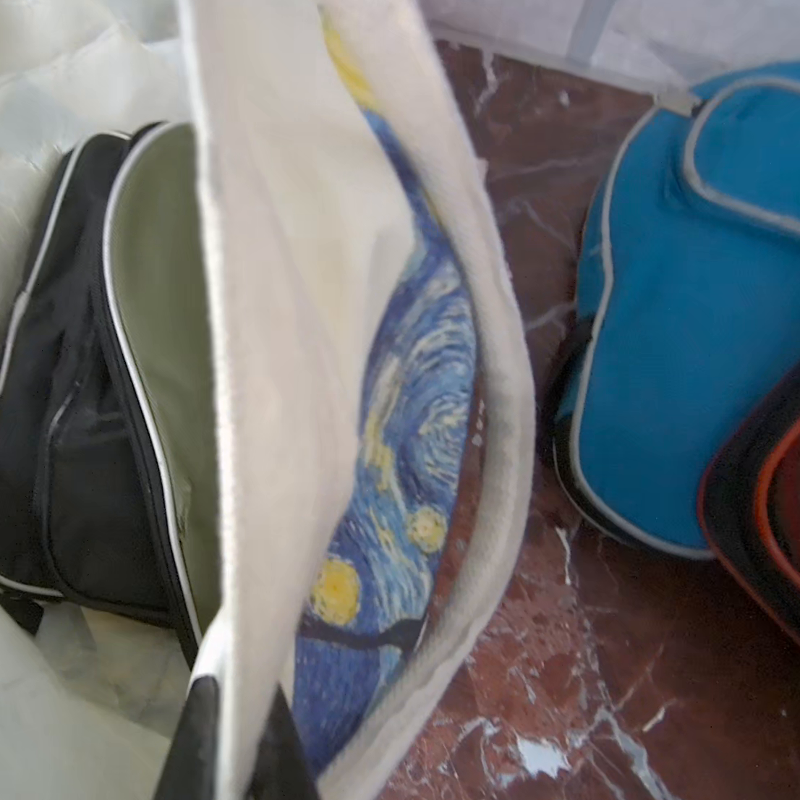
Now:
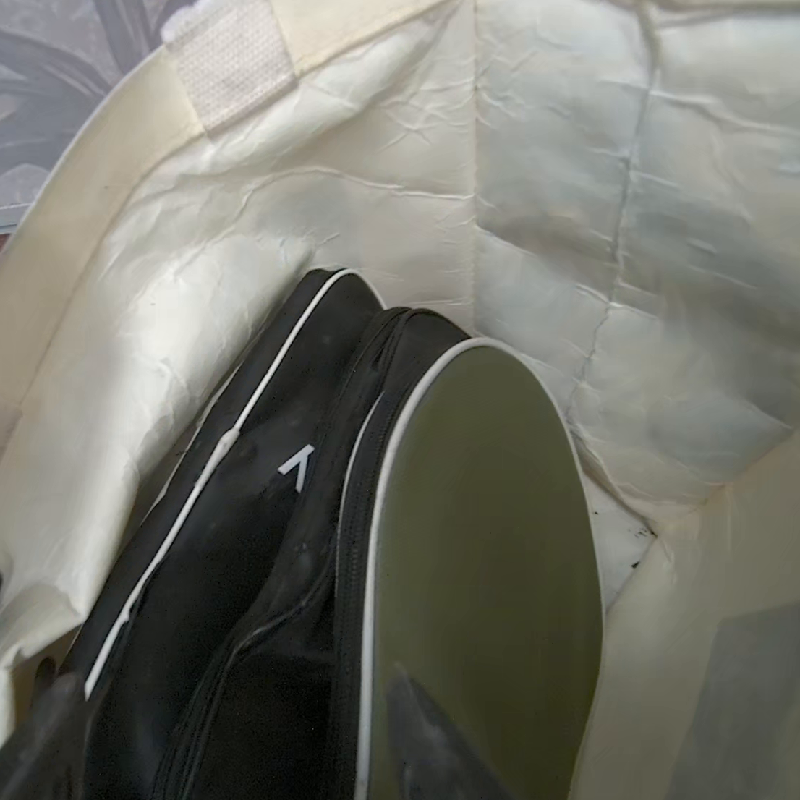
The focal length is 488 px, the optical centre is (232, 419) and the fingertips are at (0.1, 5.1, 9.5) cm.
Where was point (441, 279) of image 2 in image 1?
[166, 102]
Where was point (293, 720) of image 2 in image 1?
[111, 464]
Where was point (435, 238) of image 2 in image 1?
[129, 75]
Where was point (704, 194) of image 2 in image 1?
out of view
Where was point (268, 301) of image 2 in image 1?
[35, 200]
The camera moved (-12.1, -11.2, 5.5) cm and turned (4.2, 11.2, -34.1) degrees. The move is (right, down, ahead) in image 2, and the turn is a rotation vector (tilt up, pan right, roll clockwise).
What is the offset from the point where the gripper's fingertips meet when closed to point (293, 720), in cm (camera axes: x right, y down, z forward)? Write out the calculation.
In image 1: (111, 464)
Lens distortion: small
Without the rotation = (111, 464) rotated by (-4.2, -11.2, 34.1) degrees = (-8, 392)
Disparity in y = 392 − 720 = -328 px
Pixels from centre = 392 − 419 = -27 px
Depth = (focal length × move down − pixels from centre × move ahead) / disparity = (488 × (-11.2) − (-27) × 5.5) / (-328) = (-5465.6 − (-148.5)) / (-328) = -5317.1 / (-328) = 16.2 cm
Right of the camera ≈ 2.0 cm
Down from the camera ≈ 9.3 cm
Offset = (right, down, depth) − fingertips = (2.0, 9.3, 16.2) − (0.1, 5.1, 9.5) = (1.9, 4.2, 6.7) cm
Is that point where the fingertips would close? no
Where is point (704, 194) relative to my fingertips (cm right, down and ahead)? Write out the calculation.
In image 1: out of view, so can't triangulate
Depth by eye ≈ 14.0 cm
Right of the camera ≈ 13.6 cm
Down from the camera ≈ -6.0 cm
Offset = (right, down, depth) − fingertips = (13.6, -6.0, 14.0) − (0.1, 5.1, 9.5) = (13.5, -11.1, 4.5) cm
Is that point where the fingertips would close? no
